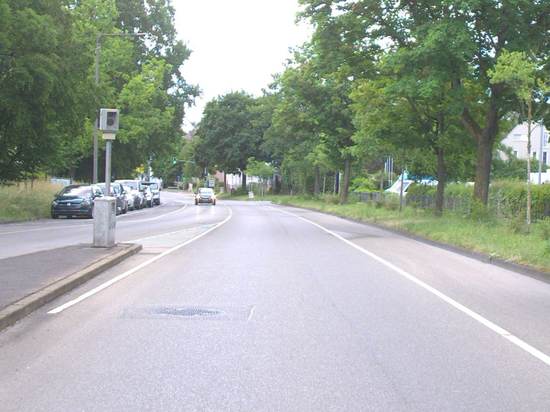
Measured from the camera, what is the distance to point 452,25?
37.6m

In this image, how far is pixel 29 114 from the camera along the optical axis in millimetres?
65703

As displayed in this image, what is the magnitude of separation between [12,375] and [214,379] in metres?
1.54

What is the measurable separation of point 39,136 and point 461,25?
112ft

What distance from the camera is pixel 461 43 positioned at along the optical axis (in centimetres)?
3751

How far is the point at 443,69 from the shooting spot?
126 feet

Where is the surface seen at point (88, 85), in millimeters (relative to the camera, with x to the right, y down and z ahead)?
(-9368, -6049, 67642)

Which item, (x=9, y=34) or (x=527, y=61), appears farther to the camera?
(x=9, y=34)

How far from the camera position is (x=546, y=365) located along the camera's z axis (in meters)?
11.3

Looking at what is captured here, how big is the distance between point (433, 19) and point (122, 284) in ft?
87.6

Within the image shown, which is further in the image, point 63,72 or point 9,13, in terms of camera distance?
point 63,72

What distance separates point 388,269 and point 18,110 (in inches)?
1885

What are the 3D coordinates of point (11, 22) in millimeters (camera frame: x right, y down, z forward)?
(-11147, -7718, 57001)

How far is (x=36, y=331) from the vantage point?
13407 mm

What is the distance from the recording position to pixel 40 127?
220 feet

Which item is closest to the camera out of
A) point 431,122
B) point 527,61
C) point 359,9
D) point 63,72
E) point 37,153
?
point 527,61

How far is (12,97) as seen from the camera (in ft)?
220

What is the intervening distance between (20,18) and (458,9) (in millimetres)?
21009

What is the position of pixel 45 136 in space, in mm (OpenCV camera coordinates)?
(-12092, -3649, 70889)

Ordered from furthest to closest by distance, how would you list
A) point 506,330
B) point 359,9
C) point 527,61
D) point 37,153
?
point 37,153 → point 359,9 → point 527,61 → point 506,330

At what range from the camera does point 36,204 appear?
5423cm

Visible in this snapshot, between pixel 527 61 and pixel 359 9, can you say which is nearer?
pixel 527 61

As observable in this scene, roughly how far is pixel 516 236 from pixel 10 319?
731 inches
